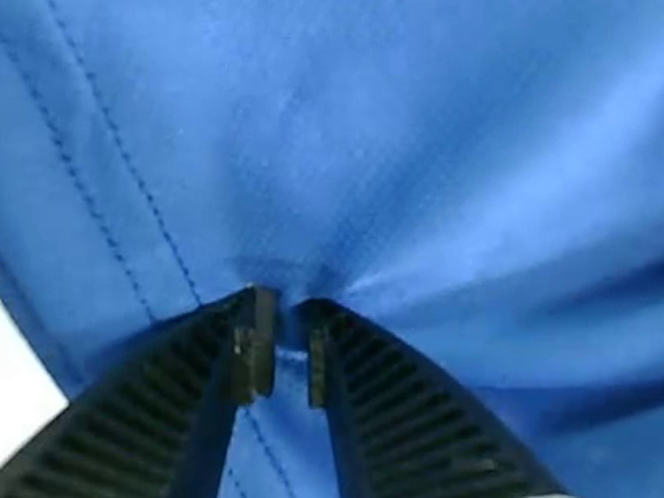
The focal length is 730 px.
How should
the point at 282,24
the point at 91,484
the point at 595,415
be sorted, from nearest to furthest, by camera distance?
the point at 91,484 < the point at 282,24 < the point at 595,415

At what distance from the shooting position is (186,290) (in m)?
0.126

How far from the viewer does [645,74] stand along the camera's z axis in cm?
12.1

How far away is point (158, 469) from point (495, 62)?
0.080 m

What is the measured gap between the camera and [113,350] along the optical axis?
12.8 centimetres

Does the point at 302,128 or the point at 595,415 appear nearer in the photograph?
the point at 302,128

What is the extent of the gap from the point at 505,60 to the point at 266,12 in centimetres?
4.0

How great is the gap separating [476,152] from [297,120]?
31mm

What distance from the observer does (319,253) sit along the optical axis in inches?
5.09

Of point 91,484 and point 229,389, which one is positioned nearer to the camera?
point 91,484

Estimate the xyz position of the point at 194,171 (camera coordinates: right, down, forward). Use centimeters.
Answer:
(-2.3, -1.3, 11.8)

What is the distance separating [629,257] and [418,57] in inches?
2.34

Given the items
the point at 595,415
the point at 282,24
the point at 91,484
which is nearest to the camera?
the point at 91,484

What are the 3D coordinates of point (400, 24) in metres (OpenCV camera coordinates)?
(0.011, -0.035, 0.113)

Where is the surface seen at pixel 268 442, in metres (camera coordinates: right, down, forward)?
(-0.012, 0.037, 0.143)

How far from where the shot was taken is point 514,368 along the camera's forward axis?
0.492 feet

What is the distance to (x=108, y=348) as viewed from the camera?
0.127 meters

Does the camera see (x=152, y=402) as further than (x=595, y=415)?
No

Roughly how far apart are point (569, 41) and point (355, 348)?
0.060 meters

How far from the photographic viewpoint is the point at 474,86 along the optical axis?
119 millimetres

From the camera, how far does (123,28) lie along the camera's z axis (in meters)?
0.103

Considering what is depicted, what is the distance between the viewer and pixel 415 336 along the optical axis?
0.144 m

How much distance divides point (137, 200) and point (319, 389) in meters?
0.042
